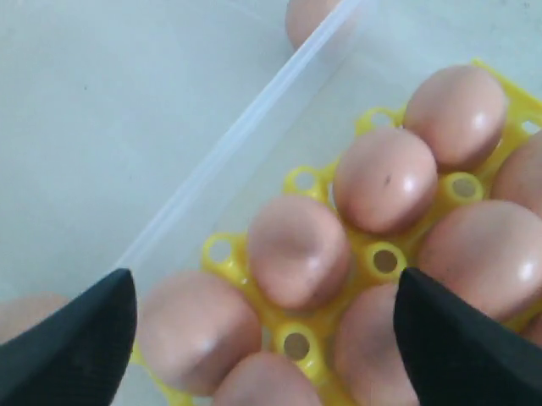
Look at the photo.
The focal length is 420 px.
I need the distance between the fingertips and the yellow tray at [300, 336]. around 1.7 in
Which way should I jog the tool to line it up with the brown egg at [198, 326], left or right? left
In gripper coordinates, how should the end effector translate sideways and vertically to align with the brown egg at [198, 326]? left 1.0 in and down 1.1 in
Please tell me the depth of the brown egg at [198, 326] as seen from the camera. around 5.9 in
